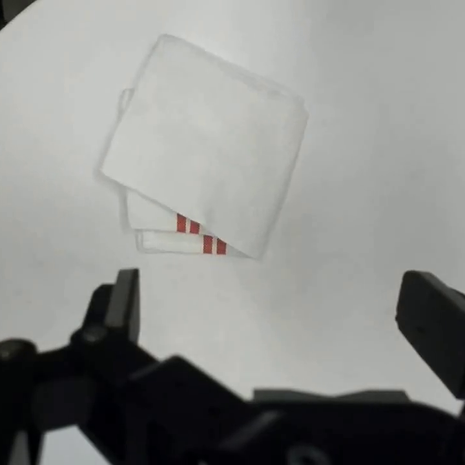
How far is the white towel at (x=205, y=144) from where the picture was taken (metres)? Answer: Around 0.468 m.
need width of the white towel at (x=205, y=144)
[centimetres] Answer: About 17.8 cm across.
